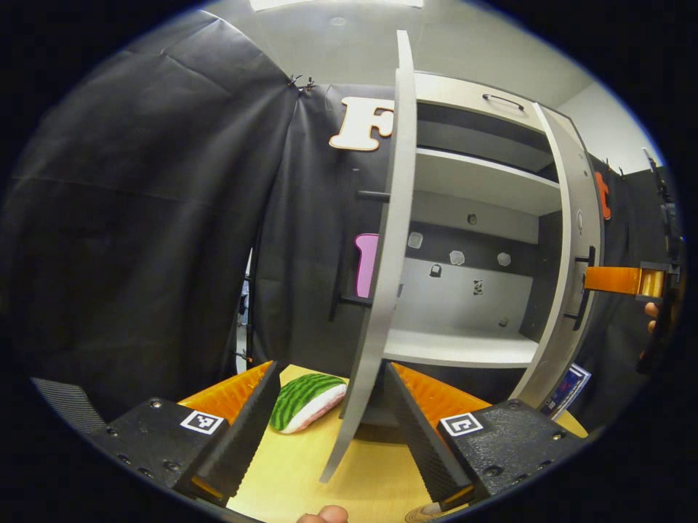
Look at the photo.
(1) Give the pixel coordinates of the watermelon-slice toy.
Solution: 307,401
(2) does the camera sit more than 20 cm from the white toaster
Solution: I can't answer that: there isn't a white toaster in the photo.
(3) What depth would a depth sensor at the camera report for the surface at 427,353, in cm? No need to be exact.
Solution: 38 cm.
(4) Between the surface at 427,144 and the surface at 357,330, what's the distance, in cm? No need to be exact.
Solution: 71 cm.
